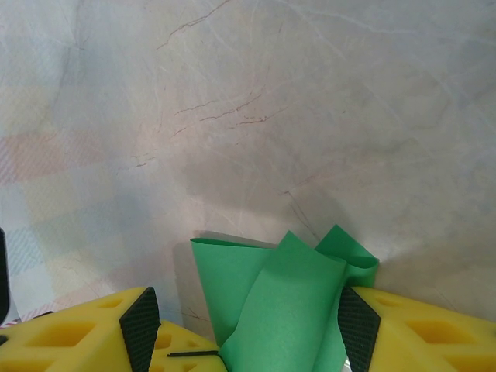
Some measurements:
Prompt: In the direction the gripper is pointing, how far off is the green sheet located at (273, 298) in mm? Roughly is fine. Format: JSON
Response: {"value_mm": 5}

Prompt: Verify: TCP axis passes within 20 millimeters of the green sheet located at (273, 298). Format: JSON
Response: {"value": true}

